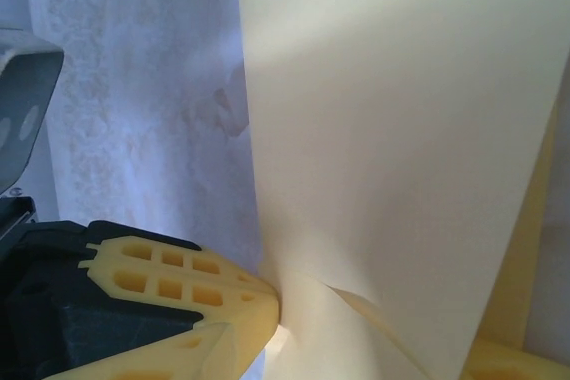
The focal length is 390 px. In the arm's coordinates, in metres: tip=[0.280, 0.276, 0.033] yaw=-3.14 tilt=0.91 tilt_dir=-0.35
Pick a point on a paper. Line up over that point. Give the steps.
Paper: at (404, 69)
Spot straight below the gripper: (364, 322)
Offset right in the picture ≈ 0.006 m
Offset up in the picture ≈ 0.063 m
Picture right, in the arm's axes = (cos(yaw), sin(yaw)) = (cos(-3.14), sin(-3.14)) = (-1.000, -0.002)
Picture up, in the arm's axes = (-sin(yaw), cos(yaw)) = (0.002, -1.000)
Move = offset right * picture right + offset up * picture up = 0.006 * (-1.000, -0.002) + 0.063 * (0.002, -1.000) = (-0.006, -0.063) m
Goal = tip + move = (0.280, 0.276) + (-0.006, -0.063) = (0.274, 0.213) m
Length of the move = sqrt((-0.006)^2 + (-0.063)^2) = 0.063 m
Lined up to begin with (within 0.02 m)? 0.063 >= 0.02, so no
